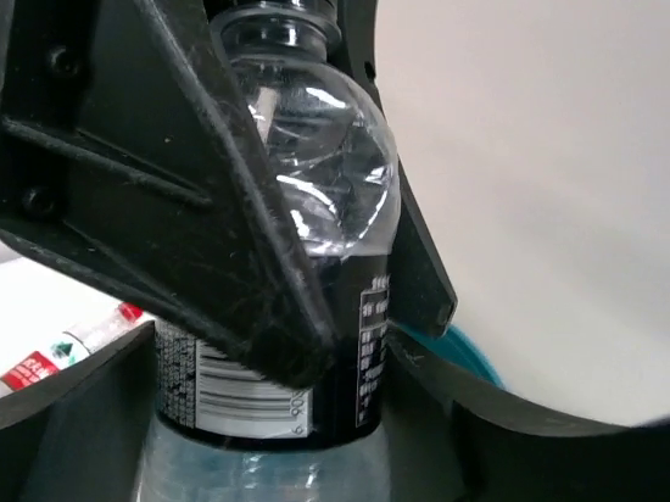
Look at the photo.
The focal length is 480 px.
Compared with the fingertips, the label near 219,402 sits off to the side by 0.8 cm left.
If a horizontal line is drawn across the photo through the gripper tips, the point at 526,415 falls below it.
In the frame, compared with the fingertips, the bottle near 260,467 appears lower.
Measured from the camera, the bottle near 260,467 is 10.2 cm away.
